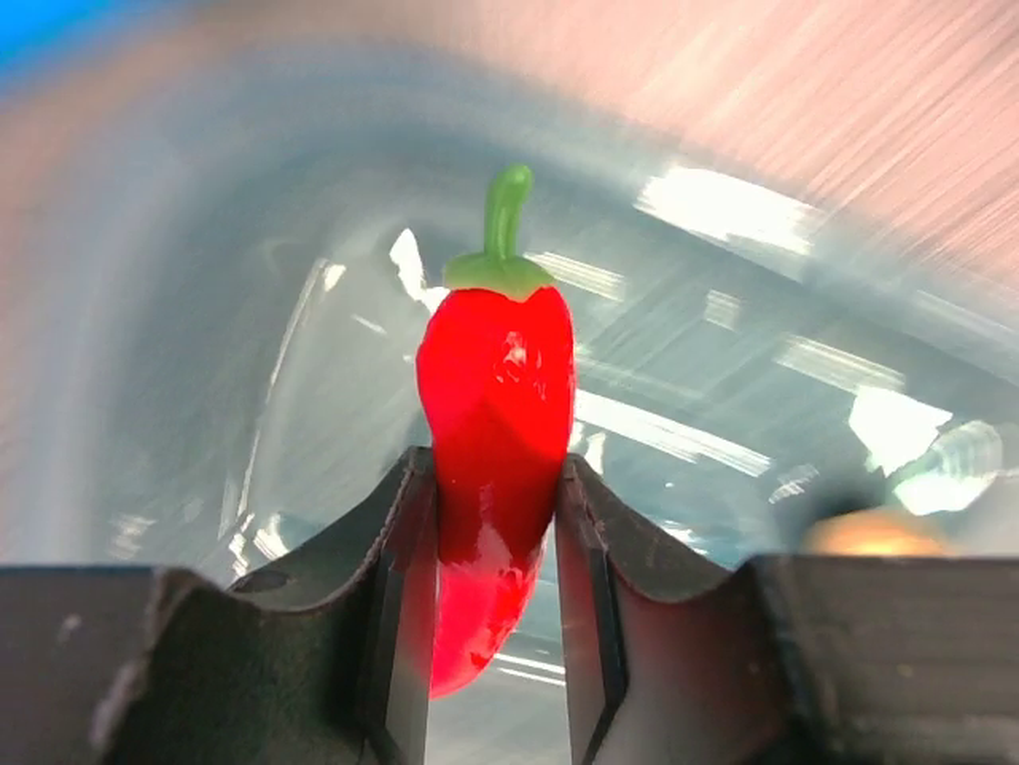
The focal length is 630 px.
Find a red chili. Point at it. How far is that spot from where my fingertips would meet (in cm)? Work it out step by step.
Where the fingertips would meet: at (496, 462), depth ≈ 14.9 cm
Red chili: at (497, 431), depth ≈ 11.6 cm
Forward = object depth - fingertip depth = 11.6 - 14.9 = -3.3 cm
Right of the fingertips ≈ 0.1 cm
Down from the fingertips ≈ -1.0 cm
Distance = sqrt(forward^2 + right^2 + down^2) = sqrt((-3.3)^2 + 0.1^2 + (-1.0)^2) = 3.4 cm
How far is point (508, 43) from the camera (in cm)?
18.6
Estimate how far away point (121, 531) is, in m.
0.257
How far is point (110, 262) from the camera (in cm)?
20.9
